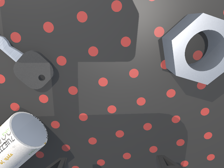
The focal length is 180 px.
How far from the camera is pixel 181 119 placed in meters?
0.12

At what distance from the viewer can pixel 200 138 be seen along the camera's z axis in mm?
128

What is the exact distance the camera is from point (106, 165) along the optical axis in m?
0.13

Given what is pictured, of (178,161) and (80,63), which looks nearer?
(80,63)

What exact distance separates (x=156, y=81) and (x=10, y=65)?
89 mm

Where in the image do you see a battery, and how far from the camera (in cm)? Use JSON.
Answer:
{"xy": [20, 139], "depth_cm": 9.7}

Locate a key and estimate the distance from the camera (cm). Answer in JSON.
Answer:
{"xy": [29, 65], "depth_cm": 10.5}

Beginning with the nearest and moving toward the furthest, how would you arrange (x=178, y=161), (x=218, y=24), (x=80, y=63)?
(x=218, y=24) → (x=80, y=63) → (x=178, y=161)

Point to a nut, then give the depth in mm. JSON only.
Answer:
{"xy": [180, 40], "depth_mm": 89}

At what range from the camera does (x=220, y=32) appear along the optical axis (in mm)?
88

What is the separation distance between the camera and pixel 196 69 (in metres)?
0.10

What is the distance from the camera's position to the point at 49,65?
0.345 ft

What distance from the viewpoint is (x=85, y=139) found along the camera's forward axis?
0.13 meters

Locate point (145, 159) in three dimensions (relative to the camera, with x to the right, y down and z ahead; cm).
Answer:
(2.4, 5.6, 13.3)

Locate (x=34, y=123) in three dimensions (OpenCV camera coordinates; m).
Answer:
(-0.048, 0.025, 0.113)

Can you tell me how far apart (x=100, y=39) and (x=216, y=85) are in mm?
79

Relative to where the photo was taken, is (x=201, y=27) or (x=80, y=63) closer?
(x=201, y=27)

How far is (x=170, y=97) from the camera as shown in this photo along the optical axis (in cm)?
11.7

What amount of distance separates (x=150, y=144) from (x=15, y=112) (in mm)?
95

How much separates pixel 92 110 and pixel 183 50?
6.6cm
